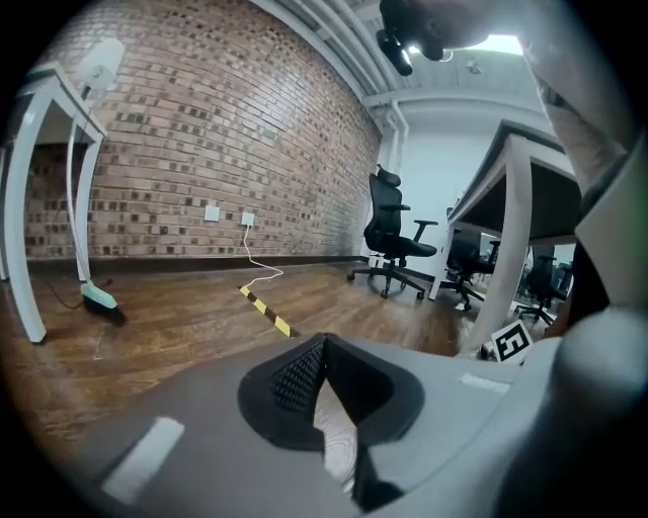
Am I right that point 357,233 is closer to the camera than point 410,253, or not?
no

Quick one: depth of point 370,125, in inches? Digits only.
73.7

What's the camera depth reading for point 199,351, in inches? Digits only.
12.8

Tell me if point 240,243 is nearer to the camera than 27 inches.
no

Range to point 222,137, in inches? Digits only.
27.7

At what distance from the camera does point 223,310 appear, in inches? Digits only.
21.7

